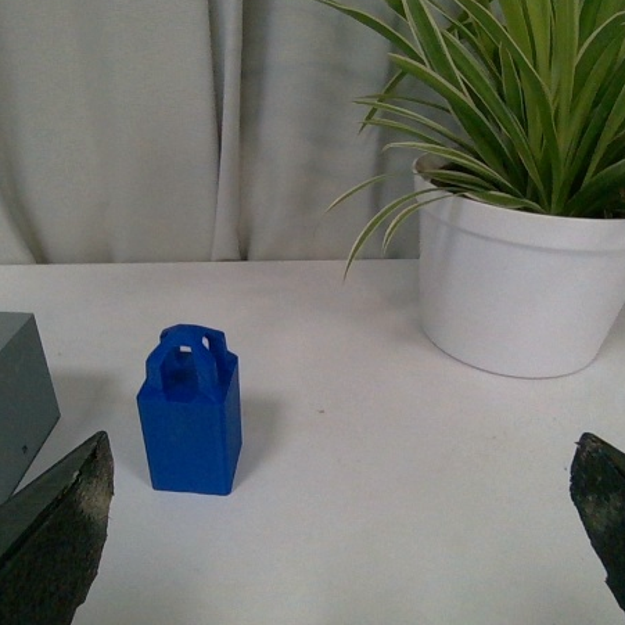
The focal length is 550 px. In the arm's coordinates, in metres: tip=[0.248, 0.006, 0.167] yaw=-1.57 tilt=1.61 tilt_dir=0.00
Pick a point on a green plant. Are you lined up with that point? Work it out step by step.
Green plant: pixel (556, 121)
Going straight down, the gripper lands: below the picture
Gap right in the picture ≈ 0.166 m
Gap up in the picture ≈ 0.295 m
Picture right, in the arm's axes = (cos(yaw), sin(yaw)) = (cos(-1.57), sin(-1.57)) = (0.001, -1.000)
Picture up, in the arm's axes = (-sin(yaw), cos(yaw)) = (1.000, 0.001)
Move = gap right × picture right + gap up × picture up = 0.166 × (0.001, -1.000) + 0.295 × (1.000, 0.001) = (0.295, -0.166) m
Goal = tip + move = (0.248, 0.006) + (0.295, -0.166) = (0.543, -0.160) m
Distance to move = √(0.295² + (-0.166)²) = 0.338 m
Lined up (within 0.02 m)? 0.338 ≥ 0.02, so no
